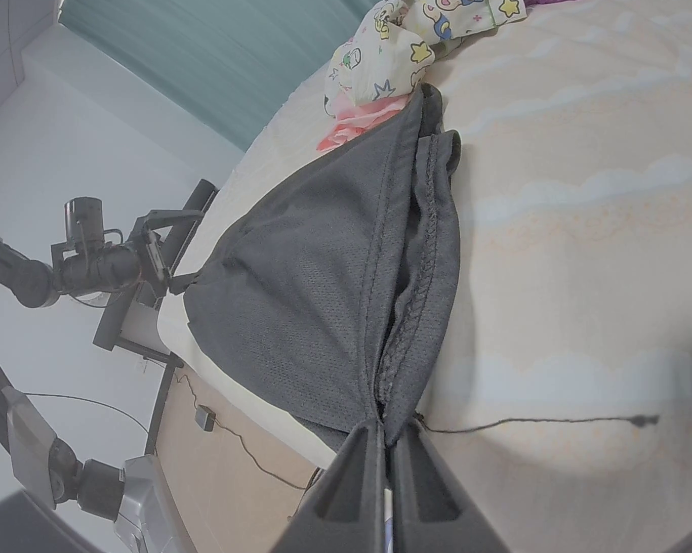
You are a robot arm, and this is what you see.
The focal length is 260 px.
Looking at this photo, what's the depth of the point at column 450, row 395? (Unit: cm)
8.5
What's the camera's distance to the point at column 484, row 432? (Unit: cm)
7.1
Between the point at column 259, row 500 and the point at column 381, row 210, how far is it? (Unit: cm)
111.0
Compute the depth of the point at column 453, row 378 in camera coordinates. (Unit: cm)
8.7
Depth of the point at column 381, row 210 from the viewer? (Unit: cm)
12.6
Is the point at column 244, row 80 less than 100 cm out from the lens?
no
